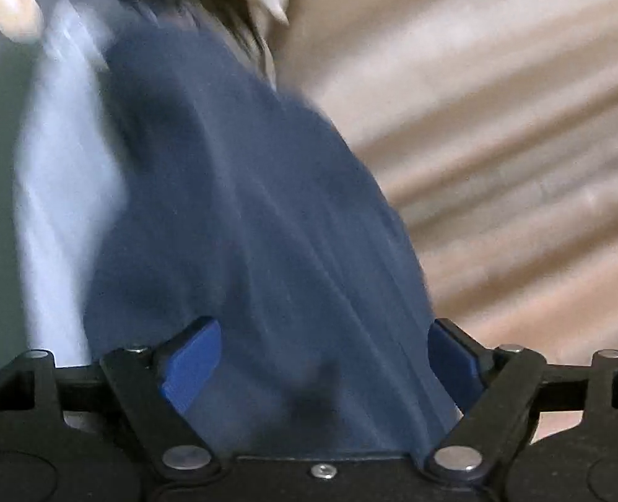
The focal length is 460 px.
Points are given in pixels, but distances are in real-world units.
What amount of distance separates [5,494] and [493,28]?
1.062 m

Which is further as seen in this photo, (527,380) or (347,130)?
(347,130)

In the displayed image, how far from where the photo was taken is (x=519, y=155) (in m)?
0.855

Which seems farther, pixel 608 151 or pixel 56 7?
pixel 608 151

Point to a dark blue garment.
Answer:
(248, 200)

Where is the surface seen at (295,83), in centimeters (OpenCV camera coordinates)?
(-3.4, -39.3, 104.7)

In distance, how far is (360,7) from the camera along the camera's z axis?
996mm

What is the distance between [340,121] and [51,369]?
977 mm

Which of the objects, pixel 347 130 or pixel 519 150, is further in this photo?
pixel 347 130

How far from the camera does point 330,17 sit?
102.4 cm

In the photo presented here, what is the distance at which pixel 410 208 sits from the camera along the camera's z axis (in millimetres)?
955

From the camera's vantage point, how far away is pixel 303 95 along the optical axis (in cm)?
103.8

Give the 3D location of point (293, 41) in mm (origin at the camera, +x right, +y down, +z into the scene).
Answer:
(-41, -511, 1059)

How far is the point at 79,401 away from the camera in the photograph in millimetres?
83

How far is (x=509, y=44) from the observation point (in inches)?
33.65

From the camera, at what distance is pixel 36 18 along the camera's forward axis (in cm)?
23.2

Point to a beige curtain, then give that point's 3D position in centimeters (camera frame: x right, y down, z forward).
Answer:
[589, 113], at (57.3, -27.1, 79.3)

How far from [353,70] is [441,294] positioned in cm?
52.9

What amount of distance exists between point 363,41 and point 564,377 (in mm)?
1037
